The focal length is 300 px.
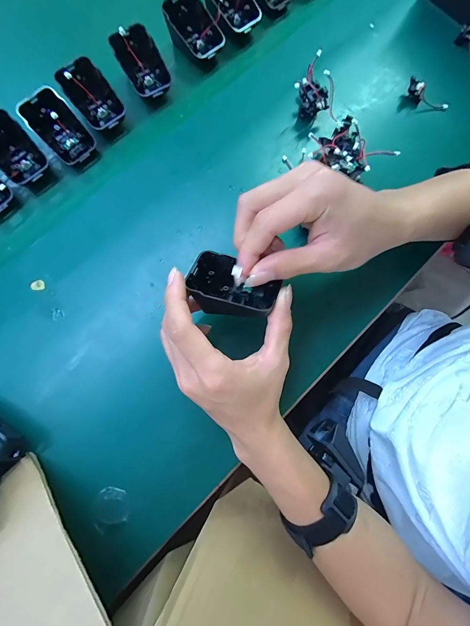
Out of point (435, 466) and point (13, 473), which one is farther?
point (435, 466)

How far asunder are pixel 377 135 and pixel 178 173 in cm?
24.0

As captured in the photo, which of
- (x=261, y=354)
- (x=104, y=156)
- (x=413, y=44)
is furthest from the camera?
(x=413, y=44)

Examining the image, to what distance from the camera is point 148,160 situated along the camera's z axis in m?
0.34

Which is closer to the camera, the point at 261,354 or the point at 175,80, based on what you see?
the point at 261,354

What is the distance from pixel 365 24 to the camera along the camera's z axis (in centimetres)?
37.6

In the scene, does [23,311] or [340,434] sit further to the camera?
[340,434]

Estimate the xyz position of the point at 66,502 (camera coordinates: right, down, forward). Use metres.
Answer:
(-0.146, 0.164, 0.259)

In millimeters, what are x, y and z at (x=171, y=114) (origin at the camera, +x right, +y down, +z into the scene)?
(-74, -231, 350)

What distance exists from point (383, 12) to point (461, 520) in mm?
571

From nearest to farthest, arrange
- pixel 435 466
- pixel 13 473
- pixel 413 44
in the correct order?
1. pixel 13 473
2. pixel 435 466
3. pixel 413 44

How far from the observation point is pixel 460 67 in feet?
1.17

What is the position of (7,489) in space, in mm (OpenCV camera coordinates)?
(-192, 148, 251)

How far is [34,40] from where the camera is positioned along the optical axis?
0.39 meters

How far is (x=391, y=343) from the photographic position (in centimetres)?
39.8

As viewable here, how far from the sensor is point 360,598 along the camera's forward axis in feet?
0.84

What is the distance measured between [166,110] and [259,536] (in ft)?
1.55

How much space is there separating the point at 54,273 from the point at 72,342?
2.90 inches

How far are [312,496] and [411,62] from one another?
1.614 ft

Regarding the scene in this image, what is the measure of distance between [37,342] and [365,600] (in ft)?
1.22

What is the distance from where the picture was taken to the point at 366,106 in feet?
1.15

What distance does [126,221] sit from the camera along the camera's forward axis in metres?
0.32

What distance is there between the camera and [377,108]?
1.155 feet
